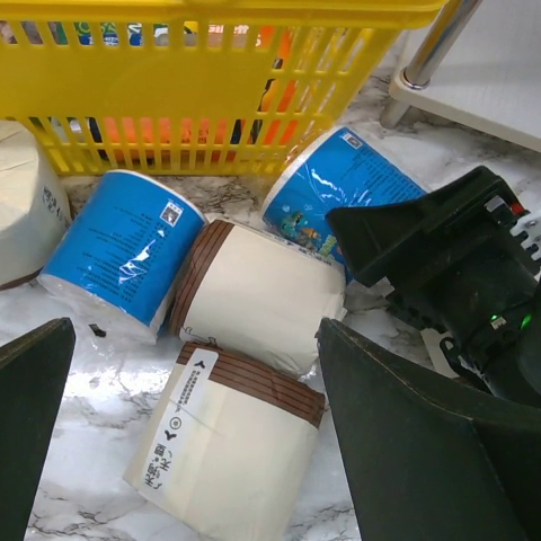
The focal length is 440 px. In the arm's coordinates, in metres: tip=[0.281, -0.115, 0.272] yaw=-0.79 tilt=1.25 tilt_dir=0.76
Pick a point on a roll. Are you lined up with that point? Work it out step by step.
Roll: at (256, 293)
Where the gripper would land, going straight down: (188, 389)
Error right in the picture ≈ 0.046 m
Error up in the picture ≈ 0.064 m
Picture right, in the arm's axes = (cos(yaw), sin(yaw)) = (cos(-0.79), sin(-0.79)) = (0.704, -0.710)
Picture up, in the arm's axes = (-sin(yaw), cos(yaw)) = (0.710, 0.704)
Move = error right * picture right + error up * picture up = 0.046 * (0.704, -0.710) + 0.064 * (0.710, 0.704) = (0.078, 0.012) m
Target = tip + move = (0.281, -0.115) + (0.078, 0.012) = (0.359, -0.103) m
Distance to move = sqrt(0.078^2 + 0.012^2) = 0.079 m
Lined up (within 0.02 m)? 0.079 >= 0.02, so no
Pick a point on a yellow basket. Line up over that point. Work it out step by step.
Yellow basket: at (191, 87)
Where the gripper would land, going straight down: (188, 389)
Error right in the picture ≈ -0.002 m
Error up in the picture ≈ 0.204 m
Picture right, in the arm's axes = (cos(yaw), sin(yaw)) = (cos(-0.79), sin(-0.79)) = (0.704, -0.710)
Picture up, in the arm's axes = (-sin(yaw), cos(yaw)) = (0.710, 0.704)
Move = error right * picture right + error up * picture up = -0.002 * (0.704, -0.710) + 0.204 * (0.710, 0.704) = (0.143, 0.145) m
Target = tip + move = (0.281, -0.115) + (0.143, 0.145) = (0.424, 0.030) m
Distance to move = sqrt(0.143^2 + 0.145^2) = 0.204 m
Lined up to begin with (within 0.02 m)? 0.204 >= 0.02, so no
